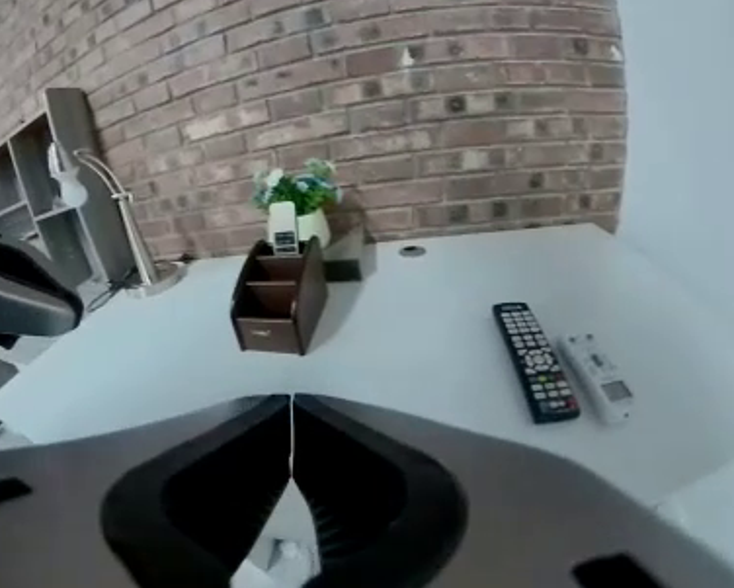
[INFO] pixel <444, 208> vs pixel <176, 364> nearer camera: pixel <176, 364>
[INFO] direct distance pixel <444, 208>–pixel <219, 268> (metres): 0.565
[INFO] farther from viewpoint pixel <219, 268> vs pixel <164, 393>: pixel <219, 268>
